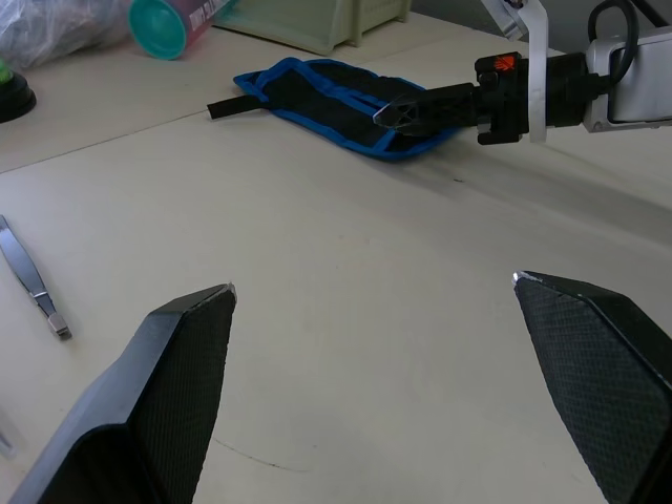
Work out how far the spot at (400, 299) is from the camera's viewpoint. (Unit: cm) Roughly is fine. About 23 cm from the camera.
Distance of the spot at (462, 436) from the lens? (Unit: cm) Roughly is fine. 17 cm, roughly.
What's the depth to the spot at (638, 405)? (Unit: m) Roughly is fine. 0.06 m from the camera.
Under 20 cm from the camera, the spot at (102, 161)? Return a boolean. False
